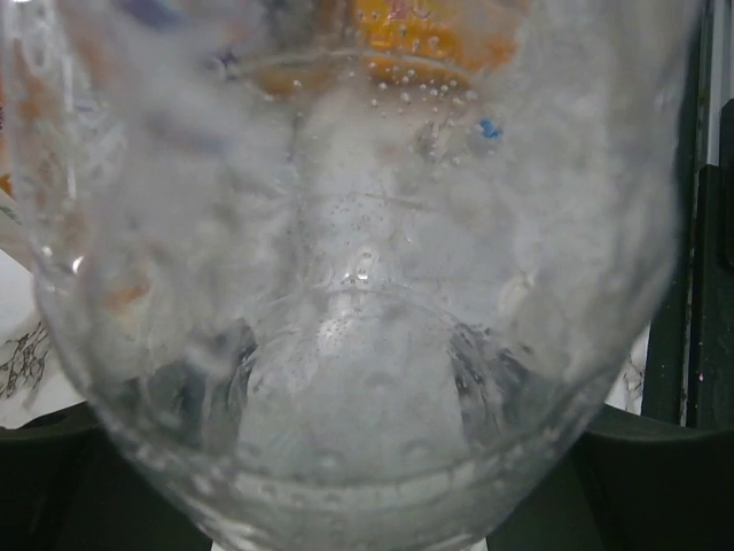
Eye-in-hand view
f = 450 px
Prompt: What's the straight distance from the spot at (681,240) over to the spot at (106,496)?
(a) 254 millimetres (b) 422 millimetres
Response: b

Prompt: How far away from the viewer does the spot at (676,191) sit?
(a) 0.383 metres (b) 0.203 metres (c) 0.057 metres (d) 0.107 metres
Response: a

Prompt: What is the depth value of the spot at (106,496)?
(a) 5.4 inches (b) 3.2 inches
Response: b

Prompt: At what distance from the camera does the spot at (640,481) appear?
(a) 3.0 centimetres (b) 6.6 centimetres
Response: b

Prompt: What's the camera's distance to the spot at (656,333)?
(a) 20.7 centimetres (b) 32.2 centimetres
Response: b

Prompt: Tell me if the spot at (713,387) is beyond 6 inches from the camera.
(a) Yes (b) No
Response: a

